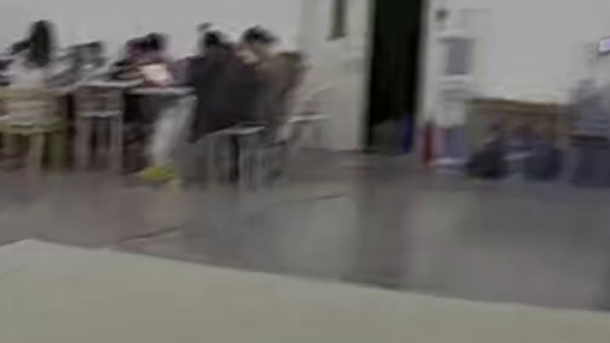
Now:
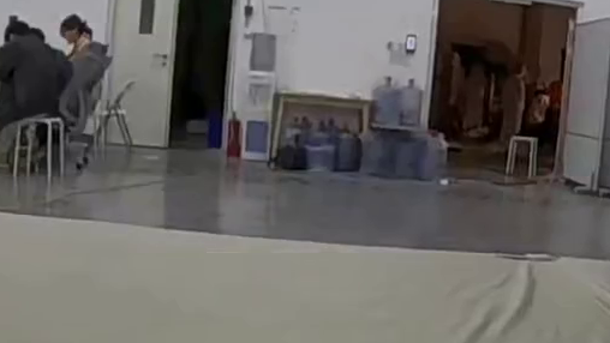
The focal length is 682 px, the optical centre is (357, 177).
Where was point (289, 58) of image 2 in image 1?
[485, 61]
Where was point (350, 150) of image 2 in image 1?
[546, 157]
